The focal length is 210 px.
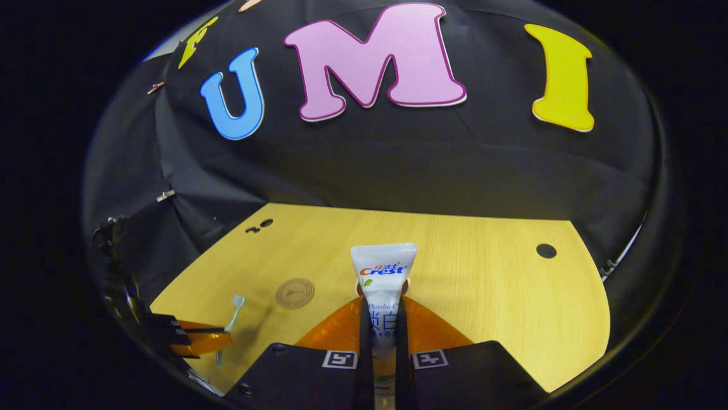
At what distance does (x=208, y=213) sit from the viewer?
30.30 inches

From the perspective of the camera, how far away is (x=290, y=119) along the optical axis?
1.478 ft

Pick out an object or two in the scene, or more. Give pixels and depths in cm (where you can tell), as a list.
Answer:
- toothbrush (238, 303)
- coaster (295, 292): 38.3 cm

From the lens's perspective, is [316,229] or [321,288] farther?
[316,229]

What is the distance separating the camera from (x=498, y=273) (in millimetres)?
320

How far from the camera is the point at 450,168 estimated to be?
1.387ft

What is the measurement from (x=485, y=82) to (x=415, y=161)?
0.826 feet

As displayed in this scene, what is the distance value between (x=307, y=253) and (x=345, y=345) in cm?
45.3

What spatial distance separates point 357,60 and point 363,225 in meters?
0.47

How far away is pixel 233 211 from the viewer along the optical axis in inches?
32.24

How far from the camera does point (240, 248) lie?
57.3cm

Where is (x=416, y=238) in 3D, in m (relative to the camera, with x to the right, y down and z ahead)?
(0.129, 0.093, 0.482)

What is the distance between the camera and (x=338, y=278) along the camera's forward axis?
40.6 cm

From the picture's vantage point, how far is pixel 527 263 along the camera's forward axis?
1.025ft

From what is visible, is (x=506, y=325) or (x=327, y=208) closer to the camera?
(x=506, y=325)

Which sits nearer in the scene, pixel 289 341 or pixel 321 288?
pixel 289 341

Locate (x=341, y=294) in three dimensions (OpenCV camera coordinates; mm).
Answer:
(-47, 198, 363)

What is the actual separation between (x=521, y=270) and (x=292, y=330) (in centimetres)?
46.6
